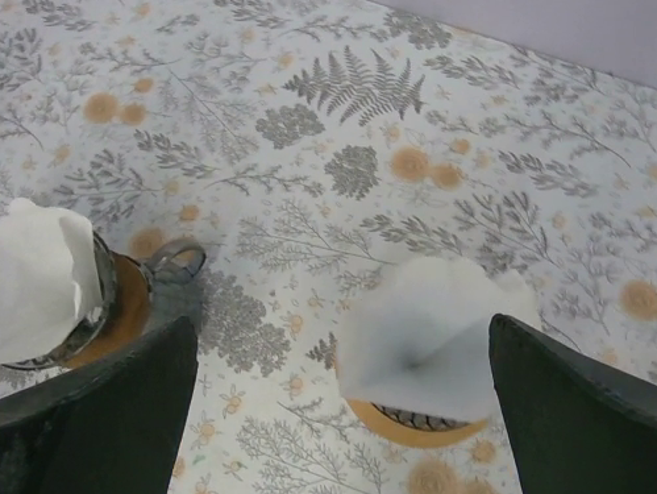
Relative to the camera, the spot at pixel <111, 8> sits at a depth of 64.4 centimetres.
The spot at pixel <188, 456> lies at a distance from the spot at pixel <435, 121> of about 42.0 centimetres.
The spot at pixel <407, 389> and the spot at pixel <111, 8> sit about 60.7 centimetres from each other.
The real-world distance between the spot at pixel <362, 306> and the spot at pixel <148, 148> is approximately 39.4 centimetres.
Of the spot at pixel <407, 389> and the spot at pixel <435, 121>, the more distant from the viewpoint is the spot at pixel <435, 121>.
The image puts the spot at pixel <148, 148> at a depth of 58.1 centimetres.
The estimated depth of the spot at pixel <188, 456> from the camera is 47.9 centimetres.
